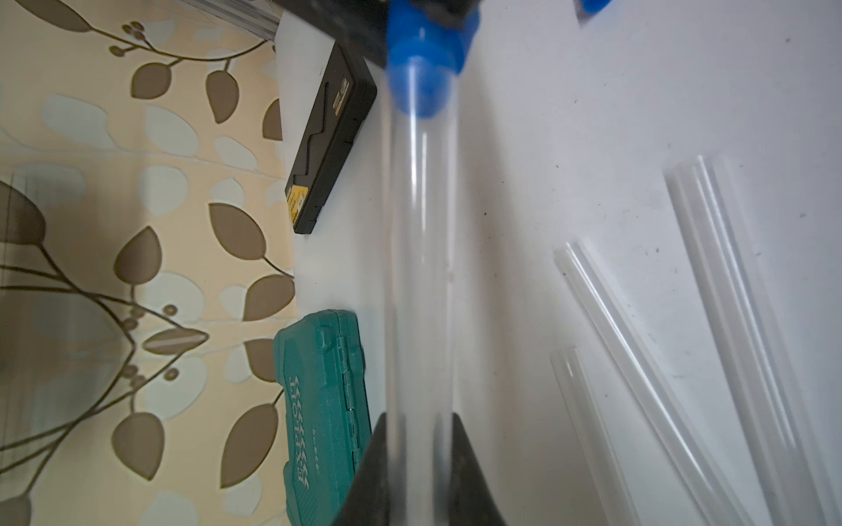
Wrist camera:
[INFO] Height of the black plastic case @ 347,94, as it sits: 1.0 inches
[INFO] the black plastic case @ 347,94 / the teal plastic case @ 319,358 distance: 10.5 inches
